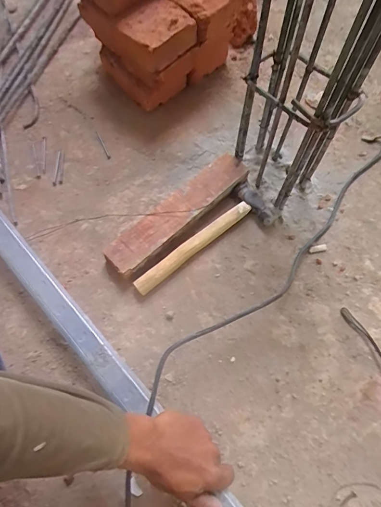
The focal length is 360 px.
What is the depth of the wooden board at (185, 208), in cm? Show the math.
Endpoints: (114, 268), (241, 162)
Physical span ≈ 28.2 cm
Span in the image = √((241 − 114)² + (268 − 162)²) = 165 px
Distance = focal length × physical span ÷ span in the image = 360 × 28.2 ÷ 165 = 61.5 cm
